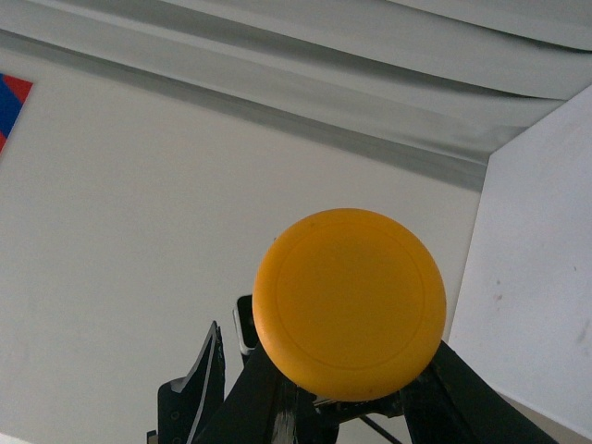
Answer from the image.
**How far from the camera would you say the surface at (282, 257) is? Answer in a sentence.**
The surface at (282, 257) is at a depth of 2.8 inches.

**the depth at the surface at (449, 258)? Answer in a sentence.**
Relative to the camera, the surface at (449, 258) sits at a depth of 31.6 inches.

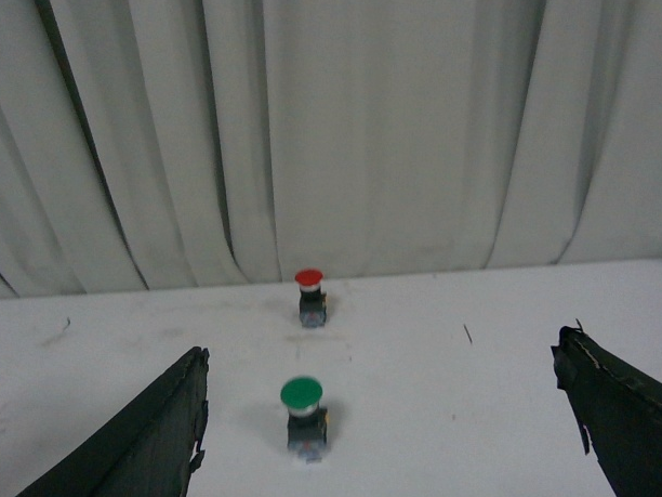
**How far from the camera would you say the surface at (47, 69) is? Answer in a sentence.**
The surface at (47, 69) is at a depth of 21.3 inches.

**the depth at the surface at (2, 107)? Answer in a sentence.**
Relative to the camera, the surface at (2, 107) sits at a depth of 21.8 inches.

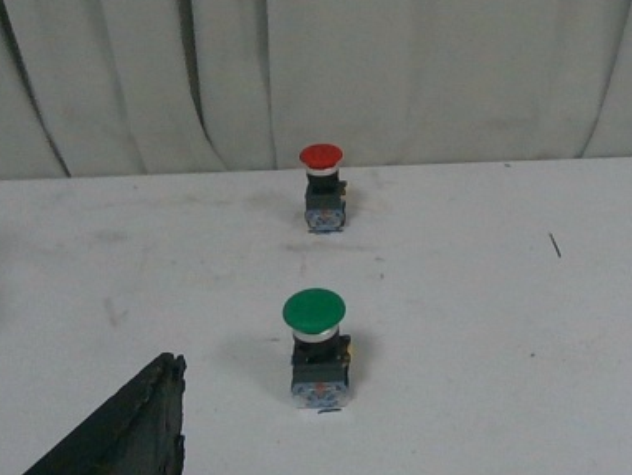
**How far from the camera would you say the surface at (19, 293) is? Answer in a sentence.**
The surface at (19, 293) is at a depth of 22.5 inches.

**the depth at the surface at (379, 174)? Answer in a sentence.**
Relative to the camera, the surface at (379, 174) sits at a depth of 27.4 inches.

